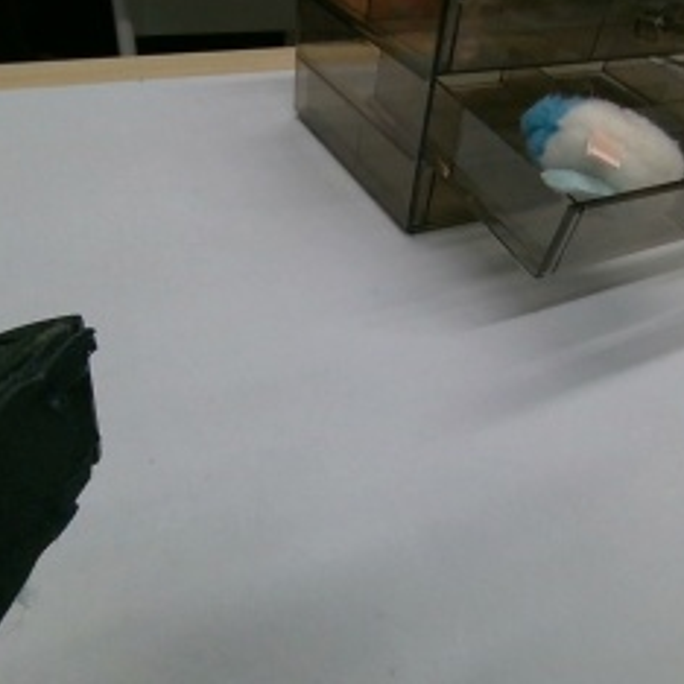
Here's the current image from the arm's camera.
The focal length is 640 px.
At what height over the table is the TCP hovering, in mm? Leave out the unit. 76
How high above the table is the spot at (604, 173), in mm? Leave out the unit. 65
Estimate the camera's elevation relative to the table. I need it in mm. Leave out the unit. 155
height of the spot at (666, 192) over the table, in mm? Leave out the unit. 58
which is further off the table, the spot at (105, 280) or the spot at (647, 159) spot at (647, 159)
